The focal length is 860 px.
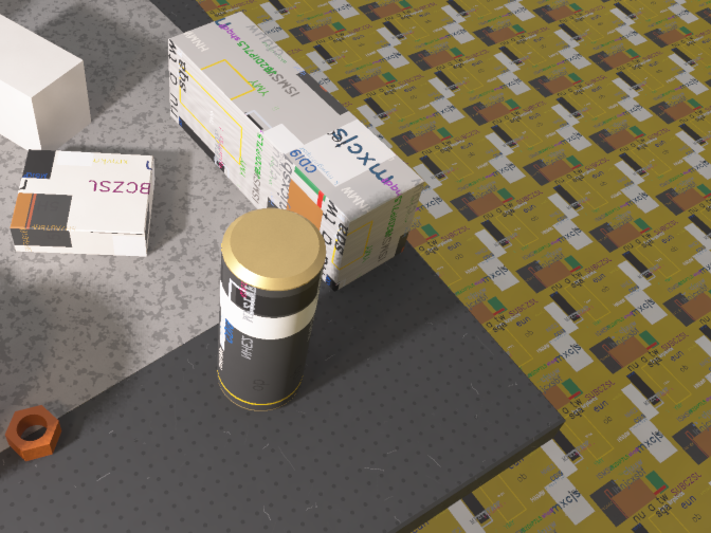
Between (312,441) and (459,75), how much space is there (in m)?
1.839

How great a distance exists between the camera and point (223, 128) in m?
0.600

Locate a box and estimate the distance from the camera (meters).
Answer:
(84, 203), 0.565 meters

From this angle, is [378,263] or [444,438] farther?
[378,263]

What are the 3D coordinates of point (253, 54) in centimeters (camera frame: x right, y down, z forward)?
(-7.2, -15.0, 60.6)

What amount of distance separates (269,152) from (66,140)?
17.1 centimetres

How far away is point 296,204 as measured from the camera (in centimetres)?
56.8

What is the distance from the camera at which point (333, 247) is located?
1.822 feet

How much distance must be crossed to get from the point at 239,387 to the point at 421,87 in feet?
5.824

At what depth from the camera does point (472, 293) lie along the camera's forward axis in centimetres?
180.2

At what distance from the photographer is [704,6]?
8.468 feet

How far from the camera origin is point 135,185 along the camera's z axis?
22.89 inches

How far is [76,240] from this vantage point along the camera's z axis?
0.559 meters

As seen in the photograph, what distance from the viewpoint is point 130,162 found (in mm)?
594

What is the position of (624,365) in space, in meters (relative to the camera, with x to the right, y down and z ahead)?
(0.540, 0.199, 1.747)

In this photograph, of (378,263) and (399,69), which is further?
(399,69)

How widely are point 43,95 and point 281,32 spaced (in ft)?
5.662

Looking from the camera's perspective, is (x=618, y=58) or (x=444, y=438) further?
(x=618, y=58)

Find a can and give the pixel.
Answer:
[267,306]

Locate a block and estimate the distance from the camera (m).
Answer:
(14, 80), 0.577 m
